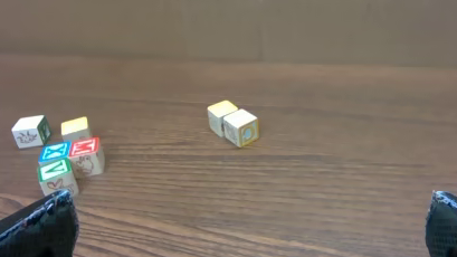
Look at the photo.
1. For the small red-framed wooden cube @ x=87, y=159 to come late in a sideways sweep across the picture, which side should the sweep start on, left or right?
right
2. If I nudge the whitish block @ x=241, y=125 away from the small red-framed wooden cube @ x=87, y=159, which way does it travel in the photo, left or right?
right
